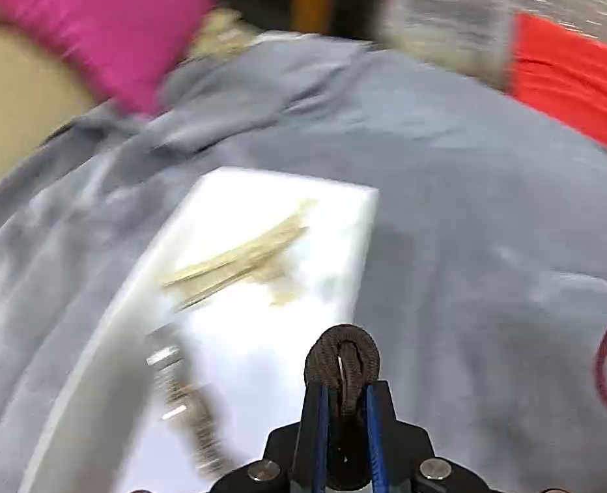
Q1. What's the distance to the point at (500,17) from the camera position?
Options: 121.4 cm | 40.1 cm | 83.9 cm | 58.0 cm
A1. 83.9 cm

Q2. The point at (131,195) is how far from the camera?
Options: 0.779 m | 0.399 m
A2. 0.399 m

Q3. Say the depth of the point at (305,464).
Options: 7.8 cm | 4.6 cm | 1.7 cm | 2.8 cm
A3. 7.8 cm

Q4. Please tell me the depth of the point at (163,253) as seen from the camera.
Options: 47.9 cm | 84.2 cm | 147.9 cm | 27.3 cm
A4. 27.3 cm

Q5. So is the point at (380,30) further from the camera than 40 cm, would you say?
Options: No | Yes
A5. Yes

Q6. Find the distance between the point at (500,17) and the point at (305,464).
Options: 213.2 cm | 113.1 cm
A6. 113.1 cm

